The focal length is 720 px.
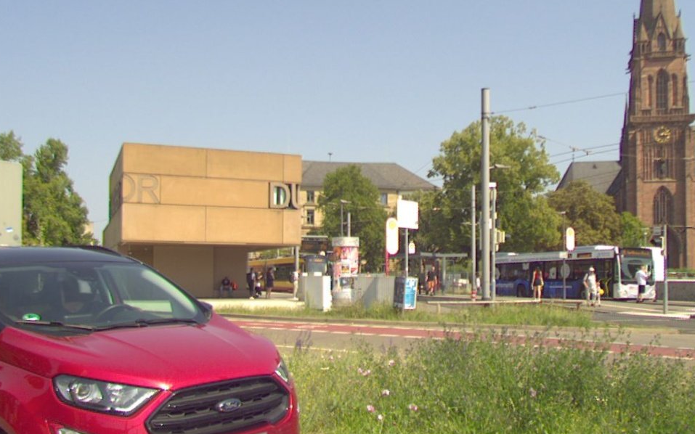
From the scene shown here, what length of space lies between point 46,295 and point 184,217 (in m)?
30.3

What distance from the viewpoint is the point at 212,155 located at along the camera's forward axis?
36920 mm

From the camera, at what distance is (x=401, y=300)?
2048 cm

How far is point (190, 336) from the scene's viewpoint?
13.4 feet

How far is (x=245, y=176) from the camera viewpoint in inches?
1474

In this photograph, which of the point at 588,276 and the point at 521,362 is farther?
the point at 588,276

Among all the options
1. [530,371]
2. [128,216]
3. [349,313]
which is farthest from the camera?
[128,216]

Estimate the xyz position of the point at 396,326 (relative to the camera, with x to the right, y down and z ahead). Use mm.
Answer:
(1307, 2905, 19574)

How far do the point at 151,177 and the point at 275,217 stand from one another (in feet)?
21.4

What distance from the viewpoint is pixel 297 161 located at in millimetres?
38585

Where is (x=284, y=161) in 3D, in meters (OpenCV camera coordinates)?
(-3.37, -2.84, 38.34)

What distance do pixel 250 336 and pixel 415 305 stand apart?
1673 cm

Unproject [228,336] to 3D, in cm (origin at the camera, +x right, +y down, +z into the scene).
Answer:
(-74, 72, 443)

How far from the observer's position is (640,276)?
35035 millimetres

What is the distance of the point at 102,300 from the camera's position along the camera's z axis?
573 centimetres

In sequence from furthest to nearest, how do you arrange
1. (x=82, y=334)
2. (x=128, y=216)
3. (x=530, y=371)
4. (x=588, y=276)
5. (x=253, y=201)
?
(x=253, y=201) → (x=128, y=216) → (x=588, y=276) → (x=530, y=371) → (x=82, y=334)

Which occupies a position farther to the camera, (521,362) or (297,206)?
(297,206)

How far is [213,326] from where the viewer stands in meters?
4.49

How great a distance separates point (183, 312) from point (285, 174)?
33392 mm

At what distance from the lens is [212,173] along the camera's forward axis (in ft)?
121

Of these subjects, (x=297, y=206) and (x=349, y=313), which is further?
(x=297, y=206)

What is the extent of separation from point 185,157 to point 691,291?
104 feet

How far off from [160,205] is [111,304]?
3106cm
